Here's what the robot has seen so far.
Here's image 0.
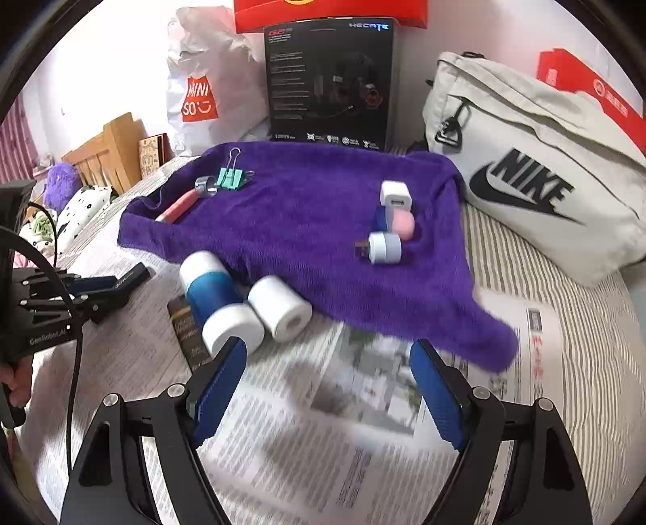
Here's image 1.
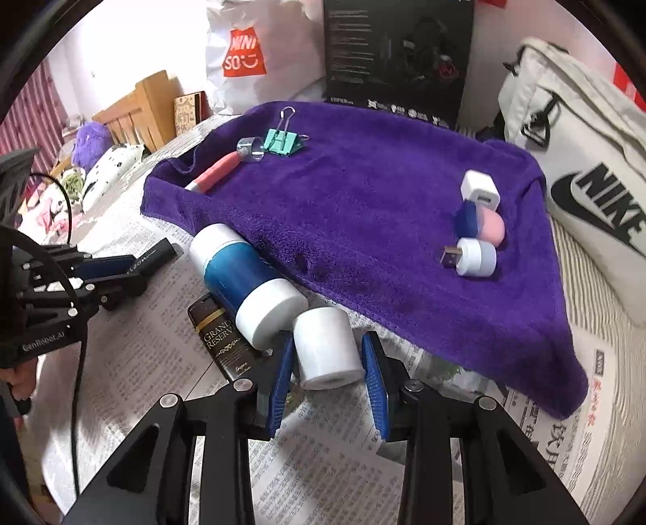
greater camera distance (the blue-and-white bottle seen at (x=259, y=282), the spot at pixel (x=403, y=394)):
the blue-and-white bottle seen at (x=259, y=282)
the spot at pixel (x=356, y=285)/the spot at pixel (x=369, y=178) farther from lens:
the spot at pixel (x=369, y=178)
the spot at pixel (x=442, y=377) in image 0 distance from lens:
0.080 meters
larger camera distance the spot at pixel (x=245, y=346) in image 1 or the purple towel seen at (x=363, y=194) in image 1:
the purple towel seen at (x=363, y=194) in image 1
